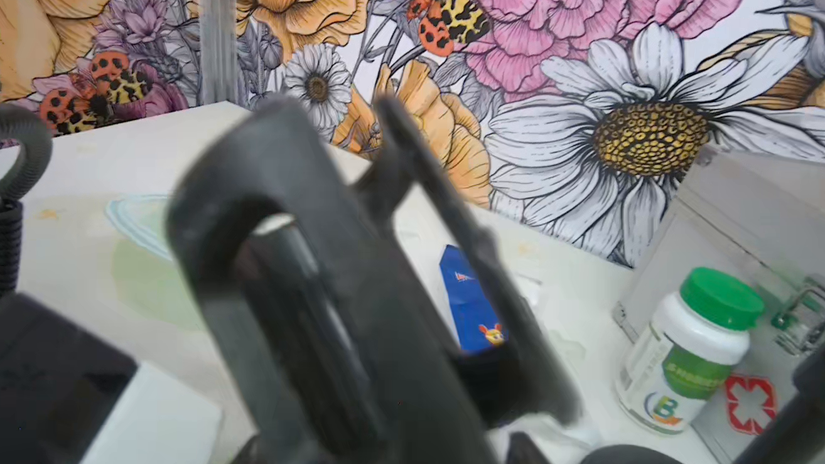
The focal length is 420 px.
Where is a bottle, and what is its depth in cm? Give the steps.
Pixel: (693, 344)
Edge pixels: (634, 416), (739, 280)
Span in pixels = sqrt((739 - 634)**2 + (416 - 280)**2) = 172 px
Real span ~ 10.9 cm
Depth = focal length * real span / span in pixels = 420 * 10.9 / 172 = 26.6 cm
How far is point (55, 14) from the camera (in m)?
0.50
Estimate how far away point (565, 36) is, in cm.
46.4
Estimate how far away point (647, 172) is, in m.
0.47
